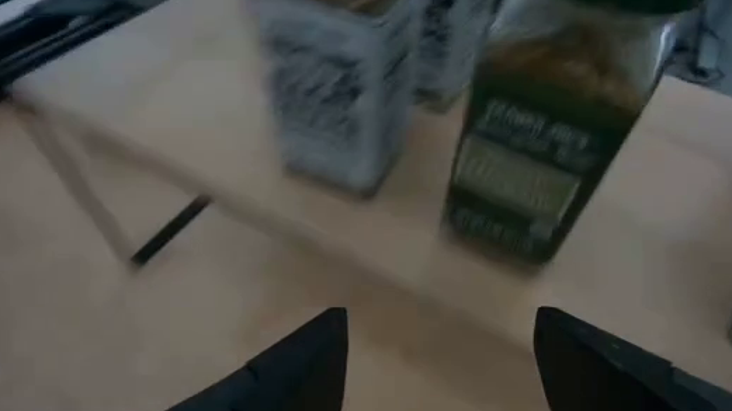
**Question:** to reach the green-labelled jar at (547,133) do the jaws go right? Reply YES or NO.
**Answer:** YES

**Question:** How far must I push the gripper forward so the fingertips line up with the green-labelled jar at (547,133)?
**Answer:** 2.2 centimetres

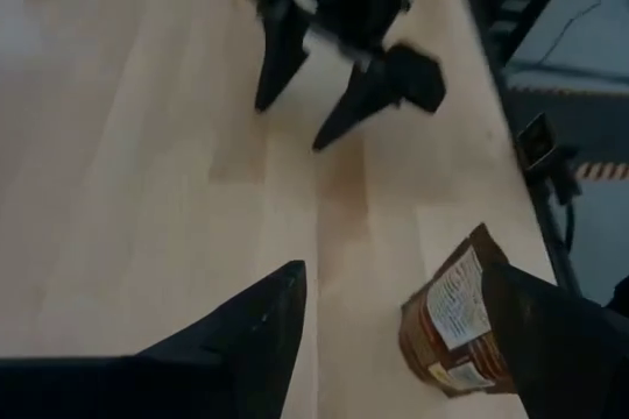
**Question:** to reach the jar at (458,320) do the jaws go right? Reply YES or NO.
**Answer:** YES

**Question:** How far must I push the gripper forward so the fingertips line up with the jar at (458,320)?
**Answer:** 7.7 centimetres

